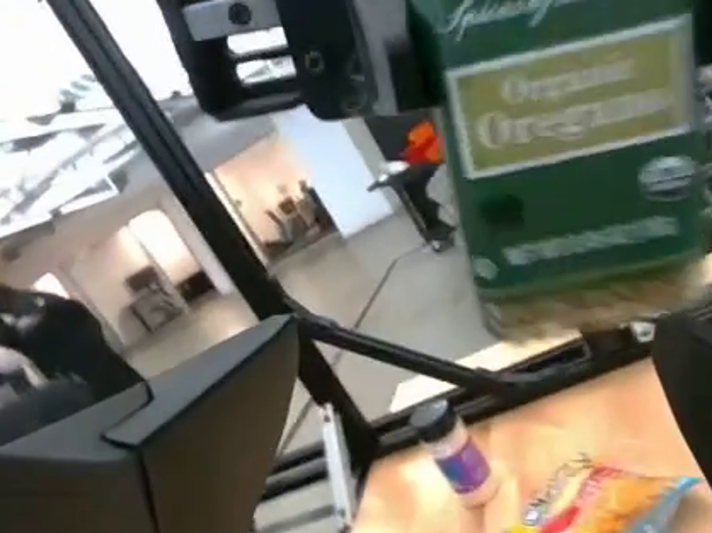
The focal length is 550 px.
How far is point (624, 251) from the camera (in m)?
0.093
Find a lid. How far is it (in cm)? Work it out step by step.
Position in the image: (431, 419)
Edge pixels: (417, 431), (451, 408)
Apparent span = sqrt((451 - 417)^2 + (431 - 408)^2) = 41 px
Physical span ≈ 4.2 cm
Distance = focal length * physical span / apparent span = 550 * 4.2 / 41 = 56.3 cm
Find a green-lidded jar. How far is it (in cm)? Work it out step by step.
Position in the image: (552, 9)
Edge pixels: (443, 135), (702, 119)
Apparent span = sqrt((702 - 443)^2 + (135 - 119)^2) = 259 px
Physical span ≈ 3.9 cm
Distance = focal length * physical span / apparent span = 550 * 3.9 / 259 = 8.3 cm
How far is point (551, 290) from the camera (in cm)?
9.6
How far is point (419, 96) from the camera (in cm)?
8.3
